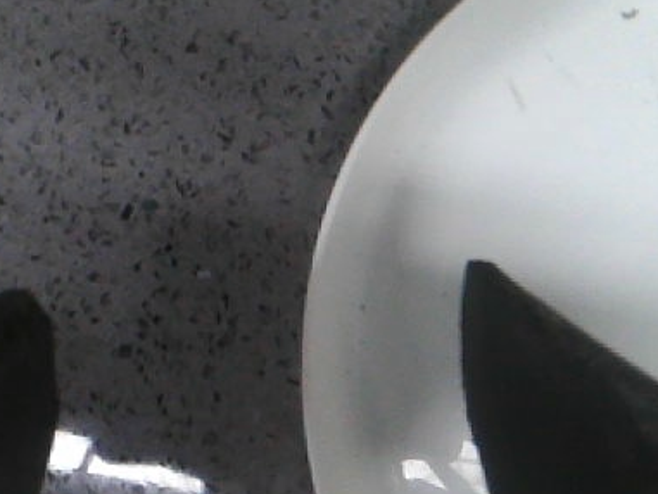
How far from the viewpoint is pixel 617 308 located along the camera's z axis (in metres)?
0.182

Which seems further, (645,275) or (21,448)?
(645,275)

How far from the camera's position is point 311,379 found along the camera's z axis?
0.164 meters

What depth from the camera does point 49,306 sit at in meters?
0.175

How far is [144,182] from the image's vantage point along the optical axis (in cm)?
17.8

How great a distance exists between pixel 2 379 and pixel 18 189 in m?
0.088

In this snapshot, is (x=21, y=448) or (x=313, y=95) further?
(x=313, y=95)

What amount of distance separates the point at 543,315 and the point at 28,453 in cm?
6.6

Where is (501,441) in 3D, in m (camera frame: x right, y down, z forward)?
(0.021, 0.024, 0.111)

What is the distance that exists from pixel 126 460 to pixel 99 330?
0.027m

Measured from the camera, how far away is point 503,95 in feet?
0.587

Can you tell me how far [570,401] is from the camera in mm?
94

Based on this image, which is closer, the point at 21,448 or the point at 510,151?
the point at 21,448

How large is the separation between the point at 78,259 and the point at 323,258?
54 mm

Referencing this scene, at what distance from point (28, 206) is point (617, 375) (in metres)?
0.126

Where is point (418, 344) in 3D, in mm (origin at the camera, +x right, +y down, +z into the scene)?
(18, 20, 182)

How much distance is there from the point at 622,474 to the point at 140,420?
11.4 cm

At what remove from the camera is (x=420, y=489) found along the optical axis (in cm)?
17.7

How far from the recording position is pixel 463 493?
17.9 cm

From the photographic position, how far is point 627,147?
18.4 cm

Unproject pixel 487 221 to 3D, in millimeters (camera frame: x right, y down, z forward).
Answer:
(33, -5, 181)
